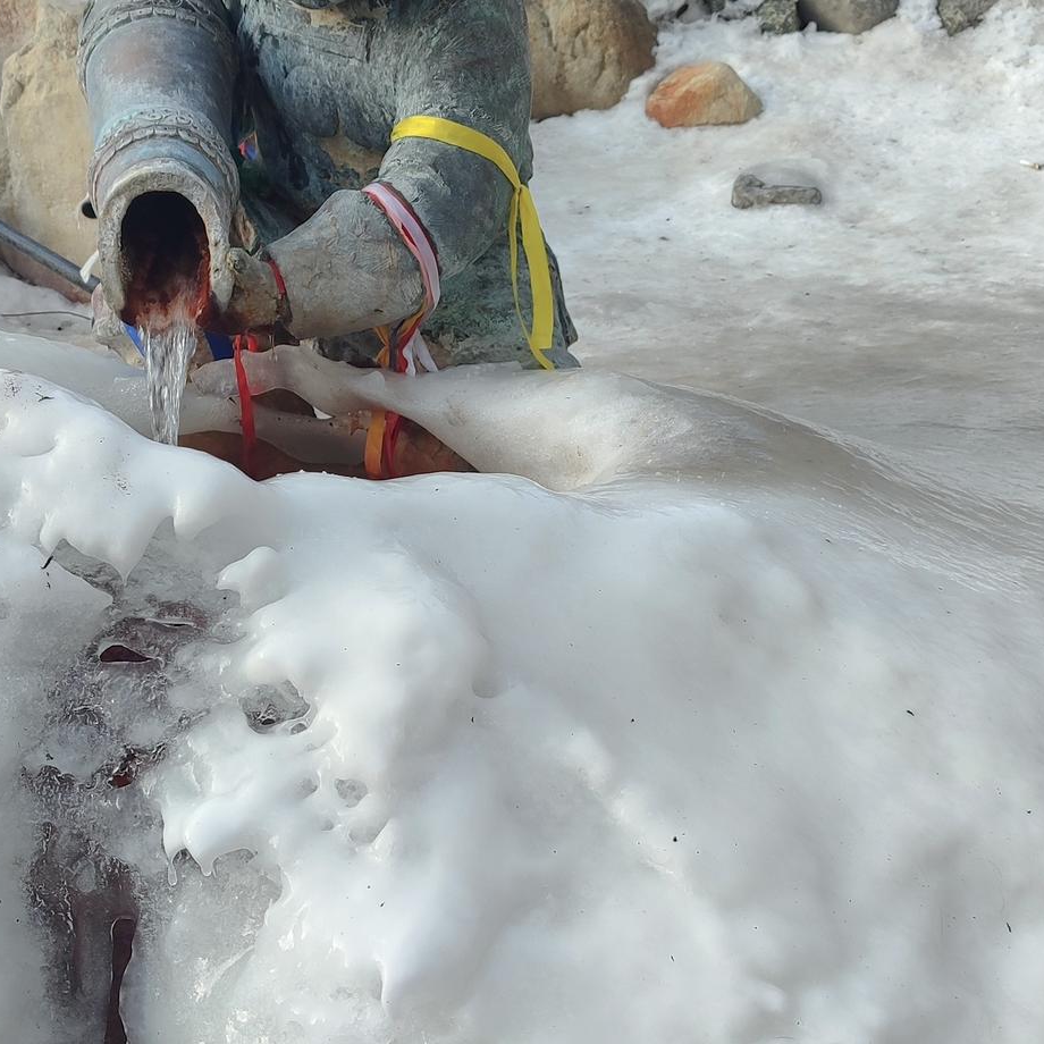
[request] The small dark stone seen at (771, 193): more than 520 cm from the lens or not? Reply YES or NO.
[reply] NO
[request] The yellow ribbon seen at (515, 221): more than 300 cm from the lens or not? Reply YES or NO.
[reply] NO
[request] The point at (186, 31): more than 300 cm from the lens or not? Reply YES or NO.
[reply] NO
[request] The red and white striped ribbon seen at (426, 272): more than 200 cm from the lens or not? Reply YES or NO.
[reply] NO
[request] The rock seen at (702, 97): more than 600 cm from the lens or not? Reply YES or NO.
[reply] NO
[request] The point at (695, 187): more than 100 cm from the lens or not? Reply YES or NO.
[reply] YES
